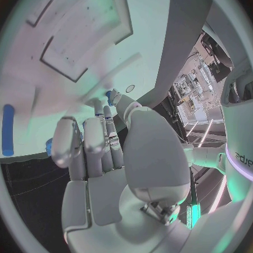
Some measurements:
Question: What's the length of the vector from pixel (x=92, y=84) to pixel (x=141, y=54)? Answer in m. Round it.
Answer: 0.08 metres.

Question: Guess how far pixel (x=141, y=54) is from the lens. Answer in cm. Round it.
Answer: 9 centimetres.

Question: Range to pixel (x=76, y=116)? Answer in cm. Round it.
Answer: 13 centimetres.

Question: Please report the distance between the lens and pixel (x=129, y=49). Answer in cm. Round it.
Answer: 8 centimetres.

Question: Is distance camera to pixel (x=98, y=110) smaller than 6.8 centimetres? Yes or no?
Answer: No.

